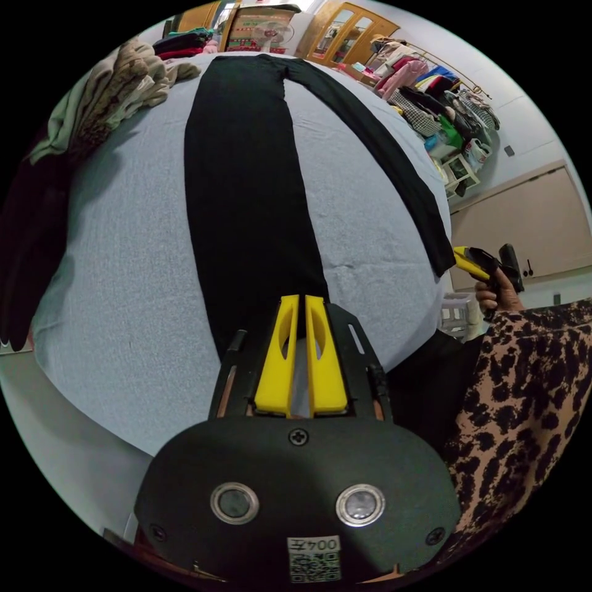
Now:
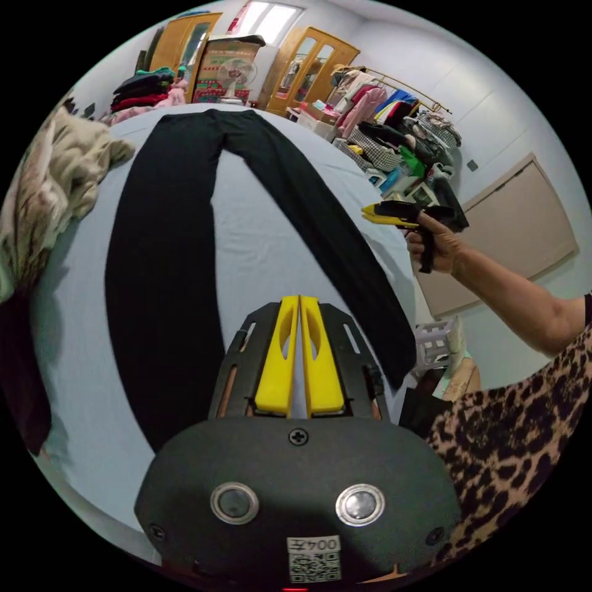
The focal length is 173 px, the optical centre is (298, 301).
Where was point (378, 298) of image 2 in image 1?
[425, 202]
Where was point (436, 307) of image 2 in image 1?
[458, 283]
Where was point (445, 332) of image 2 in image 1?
[466, 301]
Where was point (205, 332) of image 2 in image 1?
[290, 166]
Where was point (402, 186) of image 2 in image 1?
[440, 153]
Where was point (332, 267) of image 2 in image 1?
[388, 164]
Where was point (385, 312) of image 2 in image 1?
[430, 214]
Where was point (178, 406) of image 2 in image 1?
[252, 216]
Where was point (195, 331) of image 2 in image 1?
[282, 164]
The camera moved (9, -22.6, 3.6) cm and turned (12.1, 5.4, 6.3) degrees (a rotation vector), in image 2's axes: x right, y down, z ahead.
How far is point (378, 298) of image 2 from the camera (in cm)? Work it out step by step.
Same point in image 1: (425, 202)
Lens distortion: too large to triangulate
Depth ≈ 42.0 cm
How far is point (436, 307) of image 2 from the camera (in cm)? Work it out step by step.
Same point in image 1: (458, 283)
Lens distortion: too large to triangulate
Depth ≈ 238.4 cm
